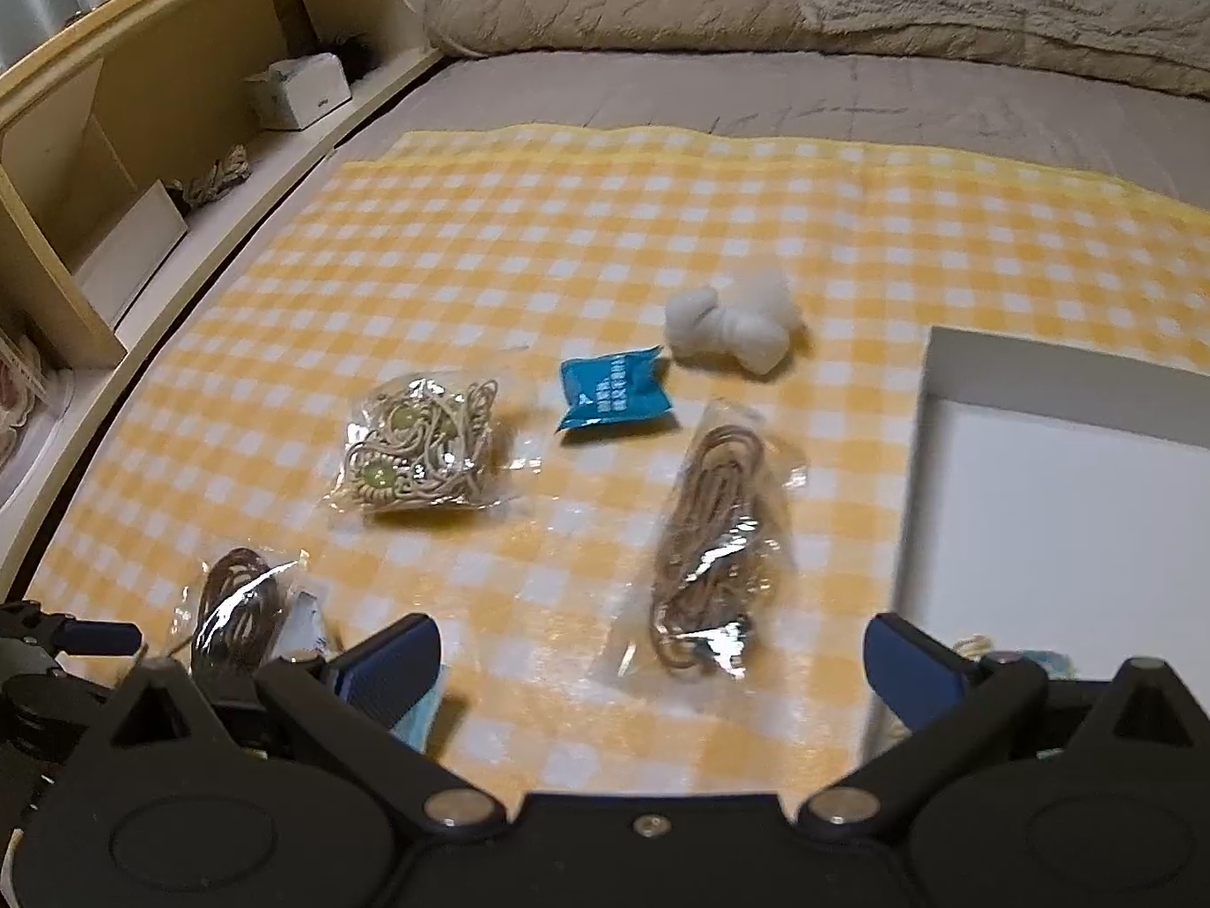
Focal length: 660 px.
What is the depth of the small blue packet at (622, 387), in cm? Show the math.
Physical size ≈ 5.3 cm
Endpoints: (565, 396), (658, 382)
Apparent size = √((658 − 565)² + (396 − 382)²) = 94 px
Distance = focal length × physical size ÷ apparent size = 660 × 5.3 ÷ 94 = 37.2 cm
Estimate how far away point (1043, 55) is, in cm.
58.0
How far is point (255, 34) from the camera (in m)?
0.685
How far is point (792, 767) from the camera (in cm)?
22.7
